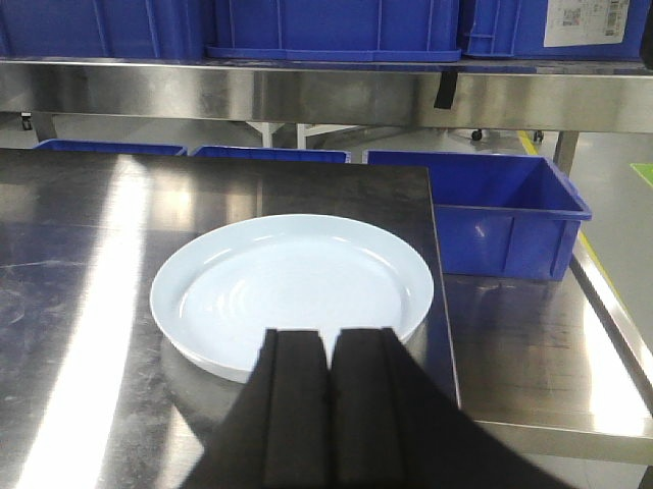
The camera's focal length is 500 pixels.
Of the spot at pixel (634, 124) and the spot at pixel (380, 383), the camera is closer to the spot at pixel (380, 383).
Out of the spot at pixel (65, 405) and the spot at pixel (449, 169), the one further from the camera is the spot at pixel (449, 169).
The camera is separated from the spot at pixel (24, 181) by 0.538 metres.
The picture puts the spot at pixel (275, 444) at a depth of 0.078 metres.
From the viewpoint of this photo, the spot at pixel (77, 110) is 0.594 metres away.
